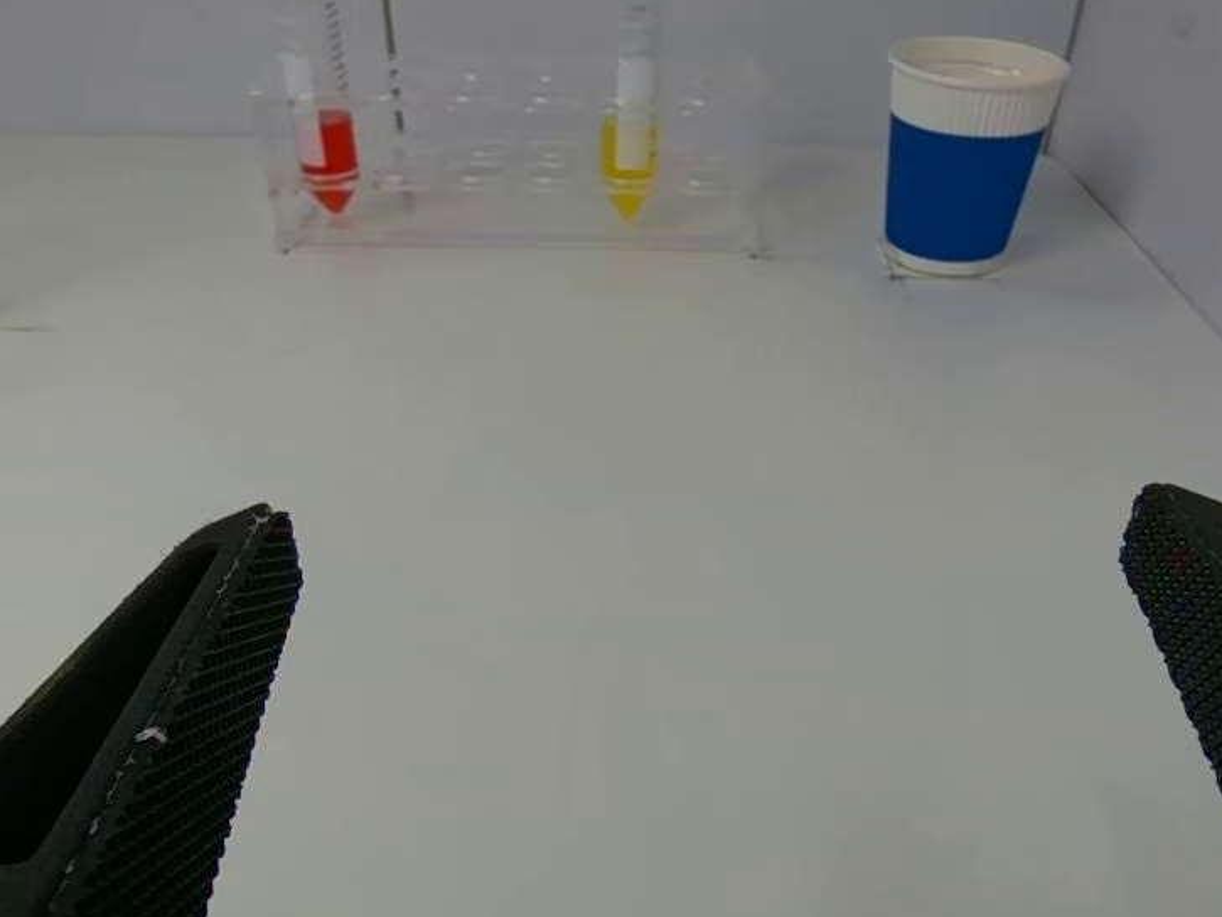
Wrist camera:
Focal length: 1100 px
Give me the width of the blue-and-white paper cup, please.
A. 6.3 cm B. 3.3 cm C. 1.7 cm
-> A
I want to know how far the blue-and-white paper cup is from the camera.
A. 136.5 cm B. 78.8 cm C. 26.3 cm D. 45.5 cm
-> D
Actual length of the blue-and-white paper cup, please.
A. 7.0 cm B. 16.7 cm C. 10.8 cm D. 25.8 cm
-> C
